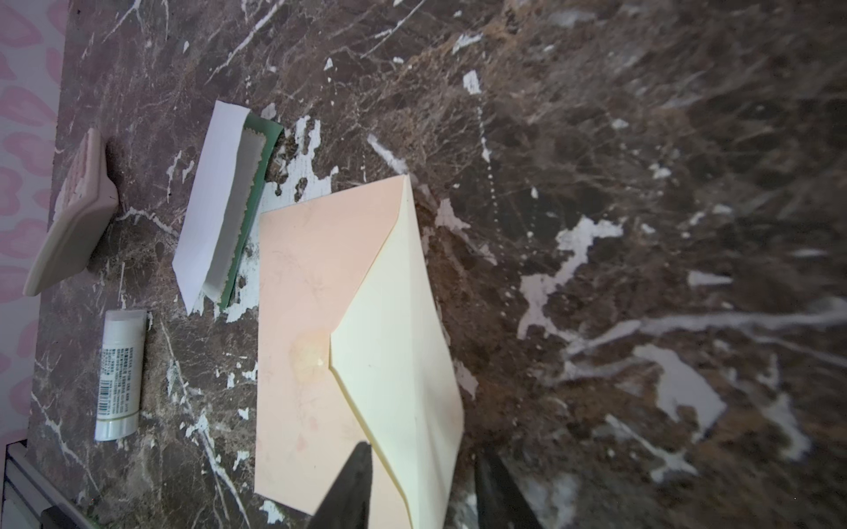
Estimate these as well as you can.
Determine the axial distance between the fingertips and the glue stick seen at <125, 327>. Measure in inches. ~5 in
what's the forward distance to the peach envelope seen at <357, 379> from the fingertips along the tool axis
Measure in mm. ~48 mm
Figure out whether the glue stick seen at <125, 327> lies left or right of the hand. Left
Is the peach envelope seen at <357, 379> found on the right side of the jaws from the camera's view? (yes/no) No
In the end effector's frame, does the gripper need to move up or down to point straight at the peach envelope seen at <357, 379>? Down
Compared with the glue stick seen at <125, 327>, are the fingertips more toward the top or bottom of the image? Bottom
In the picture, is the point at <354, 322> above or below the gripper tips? Above
